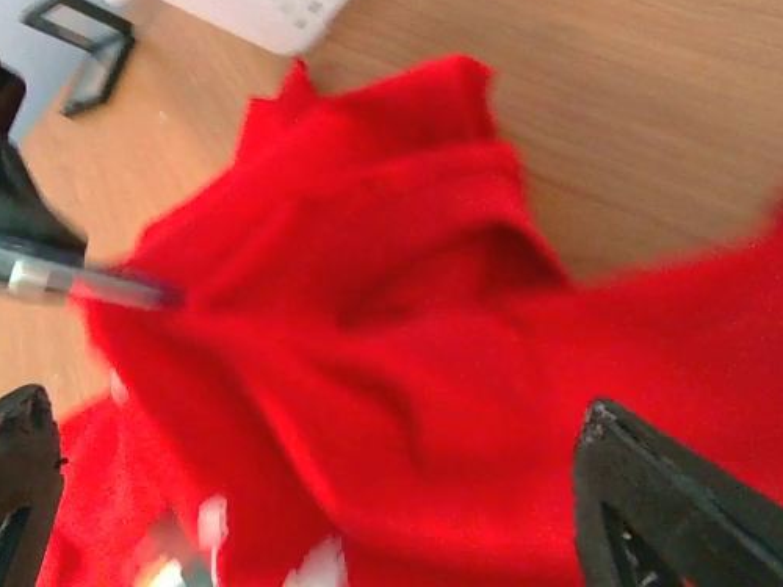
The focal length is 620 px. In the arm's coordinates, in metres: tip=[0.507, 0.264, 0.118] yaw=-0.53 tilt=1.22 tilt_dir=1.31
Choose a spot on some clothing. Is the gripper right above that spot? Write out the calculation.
Clothing: at (375, 374)
Where the gripper would land: (553, 519)
Error right in the picture: about -0.020 m
Error up in the picture: about 0.029 m
Picture right, in the arm's axes = (cos(yaw), sin(yaw)) = (cos(-0.53), sin(-0.53)) = (0.863, -0.506)
Picture up, in the arm's axes = (-sin(yaw), cos(yaw)) = (0.506, 0.863)
Move = error right * picture right + error up * picture up = -0.020 * (0.863, -0.506) + 0.029 * (0.506, 0.863) = (-0.003, 0.035) m
Goal = tip + move = (0.507, 0.264) + (-0.003, 0.035) = (0.504, 0.299) m
Length of the move = sqrt((-0.003)^2 + 0.035^2) = 0.035 m
Lined up (within 0.02 m)? 0.035 >= 0.02, so no
